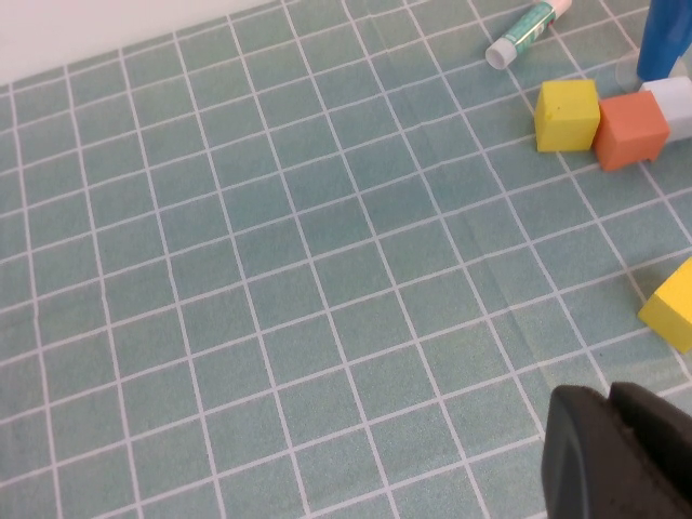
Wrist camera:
Query: In terms of width, is the yellow block at pixel (568,112) smaller than 0.07 m? Return JSON.
Result: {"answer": true}
Query: To reach the blue cup in this image, which way should the orange block at pixel (633,132) go vertically? Return JSON.
Result: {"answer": "up"}
Query: How should the orange block at pixel (633,132) be displaced, using the camera's left/right, up/down and forward/back directions, so that it sits where the yellow block at pixel (568,112) is? Use metres. A rough figure will do. Count right and up and forward as positive. Return JSON.
Result: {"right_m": -0.04, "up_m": 0.02, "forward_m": 0.01}
